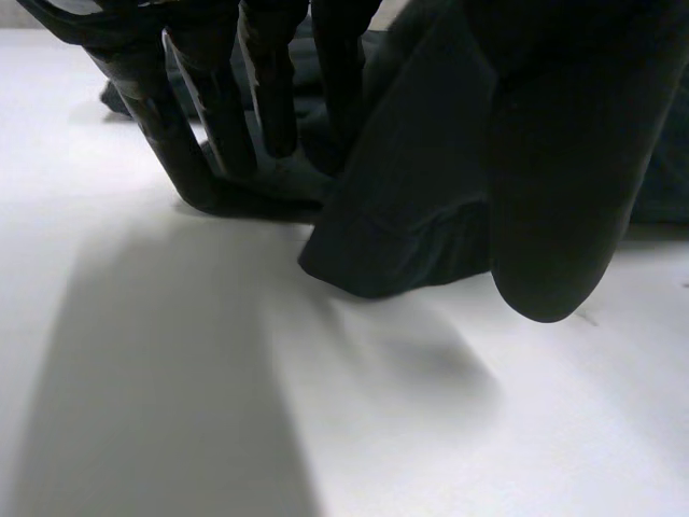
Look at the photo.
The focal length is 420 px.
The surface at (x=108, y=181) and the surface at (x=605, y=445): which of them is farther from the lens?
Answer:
The surface at (x=108, y=181).
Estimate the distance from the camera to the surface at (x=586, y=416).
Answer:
20.4 cm.
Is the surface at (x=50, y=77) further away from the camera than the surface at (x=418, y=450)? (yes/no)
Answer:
Yes.
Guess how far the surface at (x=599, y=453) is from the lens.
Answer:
19.1 cm.
